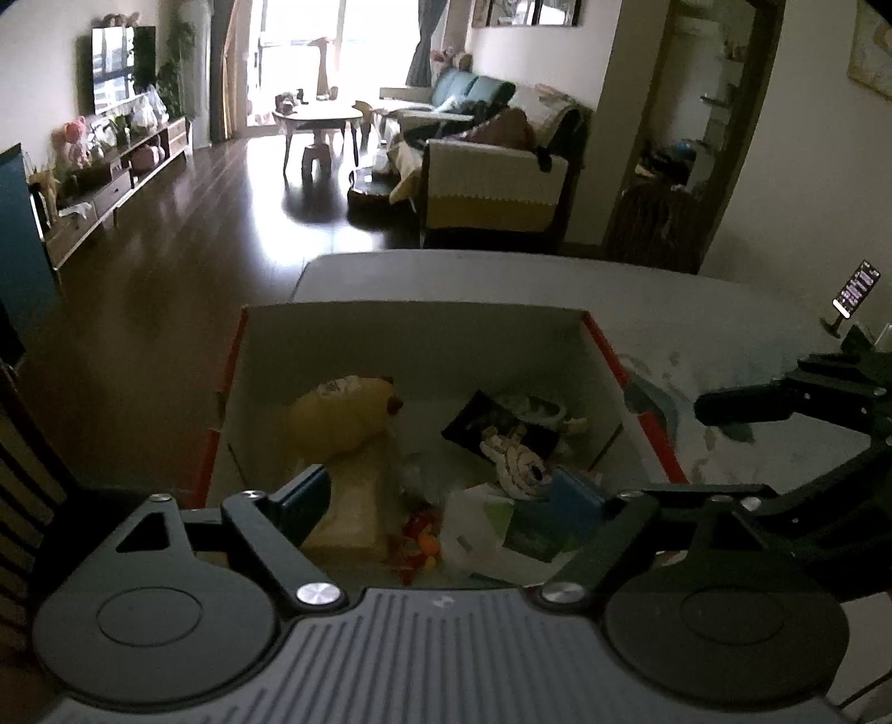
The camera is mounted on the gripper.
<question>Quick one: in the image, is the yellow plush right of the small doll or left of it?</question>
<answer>left</answer>
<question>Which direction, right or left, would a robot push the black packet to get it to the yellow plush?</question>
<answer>left</answer>
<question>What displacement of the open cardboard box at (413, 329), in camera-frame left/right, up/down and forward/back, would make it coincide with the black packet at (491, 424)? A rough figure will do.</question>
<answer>6 centimeters to the right, 7 centimeters down, 1 centimeter back</answer>
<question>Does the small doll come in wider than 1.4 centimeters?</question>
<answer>yes</answer>
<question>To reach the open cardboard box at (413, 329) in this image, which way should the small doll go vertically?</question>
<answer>up</answer>
